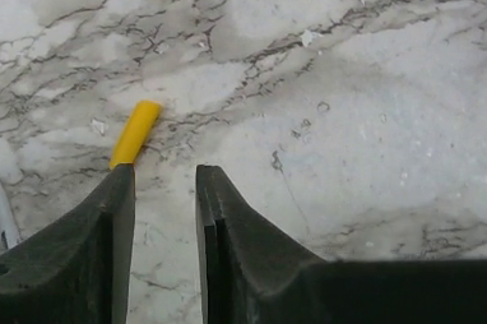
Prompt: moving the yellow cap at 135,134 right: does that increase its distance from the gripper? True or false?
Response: False

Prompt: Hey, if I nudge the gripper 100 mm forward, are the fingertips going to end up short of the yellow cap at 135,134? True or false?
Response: False

